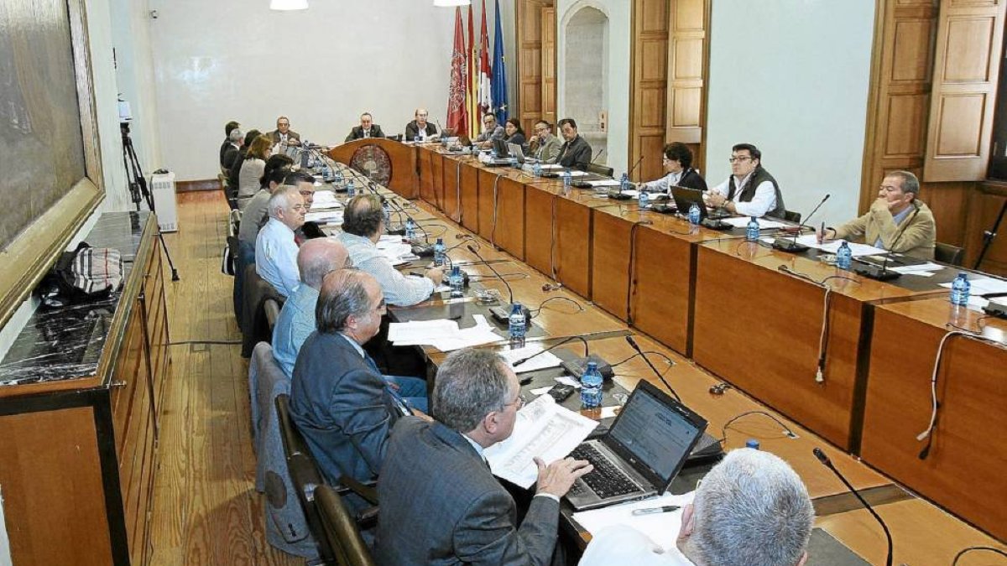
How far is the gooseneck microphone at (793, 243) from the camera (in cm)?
425.0
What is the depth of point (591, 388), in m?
2.496
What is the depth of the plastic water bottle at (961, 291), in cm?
325.8
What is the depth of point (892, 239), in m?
3.705
